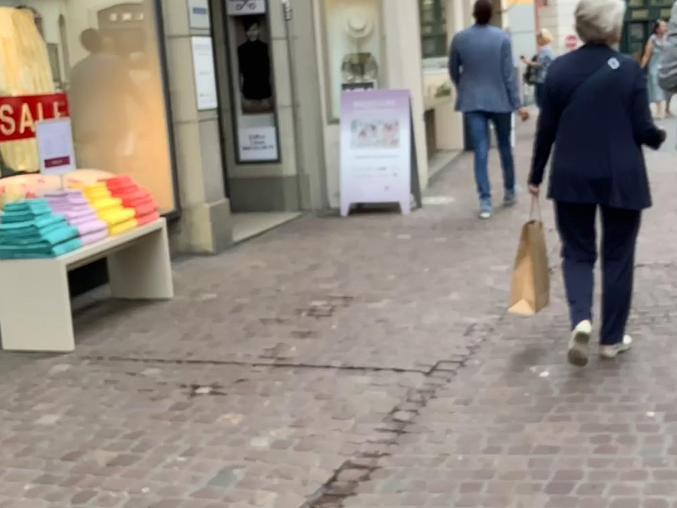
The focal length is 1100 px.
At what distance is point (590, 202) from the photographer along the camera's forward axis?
15.2 feet

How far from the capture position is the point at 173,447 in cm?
427

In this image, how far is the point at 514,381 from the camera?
4596mm

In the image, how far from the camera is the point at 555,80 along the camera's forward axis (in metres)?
4.61

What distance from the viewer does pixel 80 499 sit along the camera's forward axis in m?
3.88

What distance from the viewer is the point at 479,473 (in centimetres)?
372

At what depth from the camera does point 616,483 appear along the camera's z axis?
3468mm

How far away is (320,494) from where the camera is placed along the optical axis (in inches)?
147

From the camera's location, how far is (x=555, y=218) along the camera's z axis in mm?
4767
